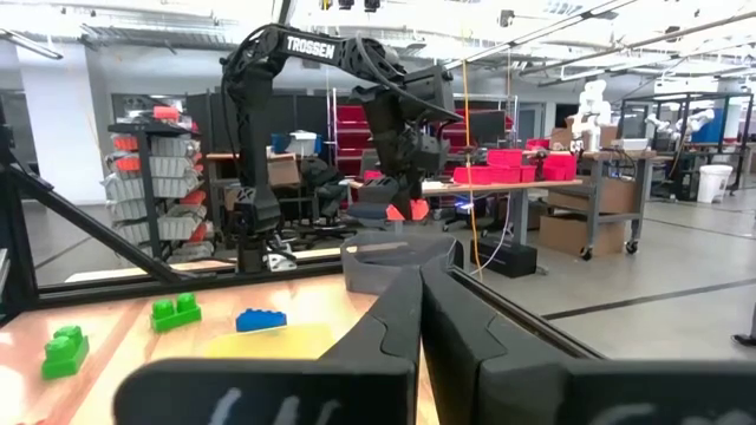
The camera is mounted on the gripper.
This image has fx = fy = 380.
<question>What is the distance that the fingertips are from the yellow bin near (295, 341), in centimetres?</question>
<answer>It measures 34.3 cm.</answer>
